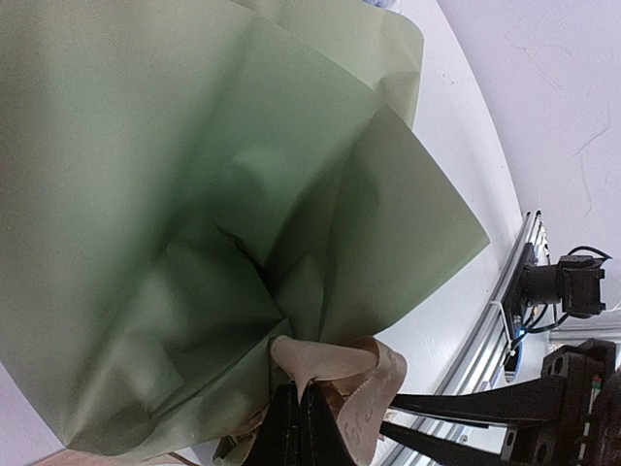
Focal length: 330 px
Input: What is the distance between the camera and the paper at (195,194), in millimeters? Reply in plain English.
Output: The z-distance from the camera to the paper at (195,194) is 107 millimetres.
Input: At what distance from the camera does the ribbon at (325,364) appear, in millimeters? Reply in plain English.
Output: In this image, the depth of the ribbon at (325,364) is roughly 89 millimetres.
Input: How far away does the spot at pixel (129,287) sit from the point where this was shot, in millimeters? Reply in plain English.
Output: The distance from the camera to the spot at pixel (129,287) is 92 millimetres.
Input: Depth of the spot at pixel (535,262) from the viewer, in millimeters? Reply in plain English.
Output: From the look of it, the spot at pixel (535,262) is 494 millimetres from the camera.
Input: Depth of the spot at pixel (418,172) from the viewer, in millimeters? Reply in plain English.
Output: Relative to the camera, the spot at pixel (418,172) sits at a depth of 110 millimetres.
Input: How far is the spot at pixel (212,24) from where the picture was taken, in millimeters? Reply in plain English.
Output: The spot at pixel (212,24) lies at roughly 65 millimetres from the camera.
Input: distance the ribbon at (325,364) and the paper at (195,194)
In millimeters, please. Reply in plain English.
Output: Measured point to point, the ribbon at (325,364) and the paper at (195,194) are 68 millimetres apart.
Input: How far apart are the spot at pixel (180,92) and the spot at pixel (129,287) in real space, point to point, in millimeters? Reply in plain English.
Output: The Euclidean distance from the spot at pixel (180,92) to the spot at pixel (129,287) measures 60 millimetres.
